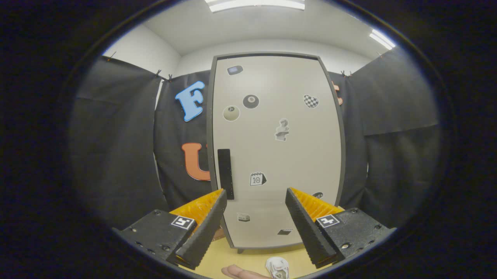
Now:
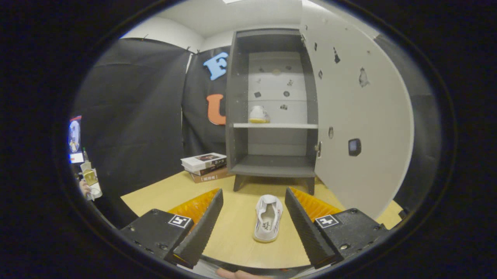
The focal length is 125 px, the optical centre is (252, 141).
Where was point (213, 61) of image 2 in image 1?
[186, 93]
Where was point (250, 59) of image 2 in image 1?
hidden
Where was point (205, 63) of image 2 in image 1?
[177, 96]
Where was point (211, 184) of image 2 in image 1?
hidden
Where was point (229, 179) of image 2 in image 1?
hidden
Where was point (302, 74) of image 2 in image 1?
hidden
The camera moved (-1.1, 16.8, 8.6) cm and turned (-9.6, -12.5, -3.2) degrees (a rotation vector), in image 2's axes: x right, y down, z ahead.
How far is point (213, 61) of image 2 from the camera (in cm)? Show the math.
Same point in image 1: (186, 93)
Lens distortion: too large to triangulate
Depth by eye ≈ 96.6 cm
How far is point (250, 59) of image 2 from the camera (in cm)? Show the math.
Same point in image 1: hidden, so can't triangulate
Depth by eye ≈ 70.9 cm
